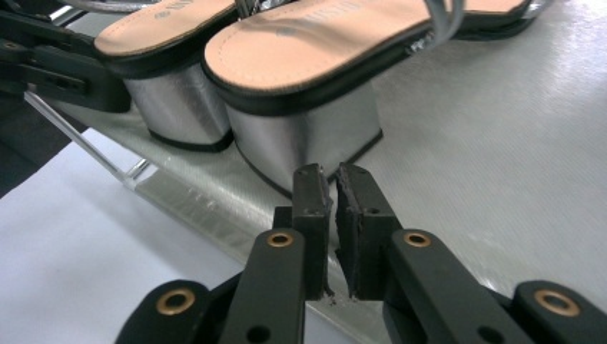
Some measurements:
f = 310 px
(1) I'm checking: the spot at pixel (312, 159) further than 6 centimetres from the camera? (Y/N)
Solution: Y.
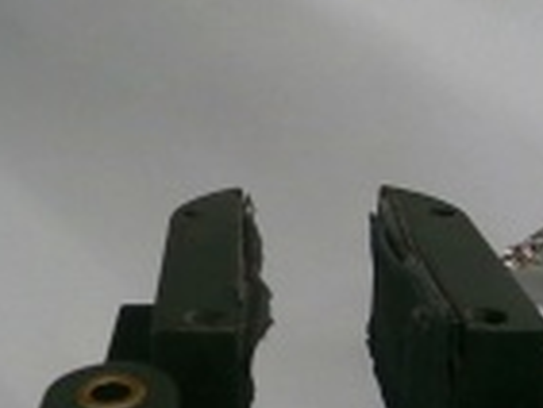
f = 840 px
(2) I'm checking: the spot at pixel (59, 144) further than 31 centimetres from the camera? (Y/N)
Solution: N.
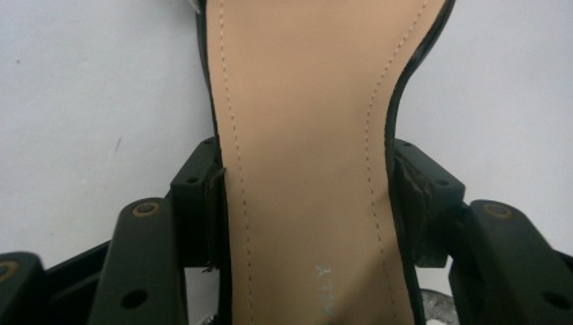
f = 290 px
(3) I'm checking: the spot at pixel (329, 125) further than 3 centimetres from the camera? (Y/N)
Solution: Y.
